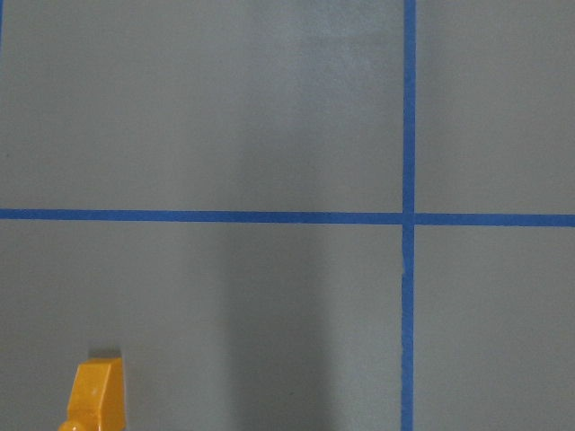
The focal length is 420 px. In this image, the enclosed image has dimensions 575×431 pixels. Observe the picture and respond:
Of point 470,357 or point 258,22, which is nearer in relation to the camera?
point 470,357

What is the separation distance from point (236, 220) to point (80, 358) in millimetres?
196

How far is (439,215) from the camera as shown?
1.148 ft

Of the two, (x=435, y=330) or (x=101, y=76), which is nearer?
(x=435, y=330)

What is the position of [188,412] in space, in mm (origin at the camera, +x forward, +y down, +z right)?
(372, 178, -90)

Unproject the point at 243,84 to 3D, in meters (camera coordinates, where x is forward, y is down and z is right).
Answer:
(0.375, -0.117, -0.041)

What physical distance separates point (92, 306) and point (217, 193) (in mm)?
158

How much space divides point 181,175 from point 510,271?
0.967 ft

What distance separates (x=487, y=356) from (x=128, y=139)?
1.206 feet

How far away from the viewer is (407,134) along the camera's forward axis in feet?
1.165

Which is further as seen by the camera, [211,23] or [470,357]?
[211,23]

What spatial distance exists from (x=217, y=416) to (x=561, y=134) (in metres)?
0.378

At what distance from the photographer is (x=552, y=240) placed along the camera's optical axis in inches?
13.33

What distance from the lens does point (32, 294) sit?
39.5 cm

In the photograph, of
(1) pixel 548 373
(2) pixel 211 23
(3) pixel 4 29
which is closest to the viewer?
(1) pixel 548 373

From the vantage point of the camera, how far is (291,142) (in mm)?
368

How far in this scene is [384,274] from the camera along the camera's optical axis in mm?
354

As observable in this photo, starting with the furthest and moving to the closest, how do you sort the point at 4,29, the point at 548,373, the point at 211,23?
the point at 4,29, the point at 211,23, the point at 548,373

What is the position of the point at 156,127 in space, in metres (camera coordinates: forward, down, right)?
(0.384, -0.081, -0.122)

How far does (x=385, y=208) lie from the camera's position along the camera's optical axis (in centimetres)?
35.6

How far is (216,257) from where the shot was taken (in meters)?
0.373

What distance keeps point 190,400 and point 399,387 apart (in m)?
0.184

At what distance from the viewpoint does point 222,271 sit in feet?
1.221
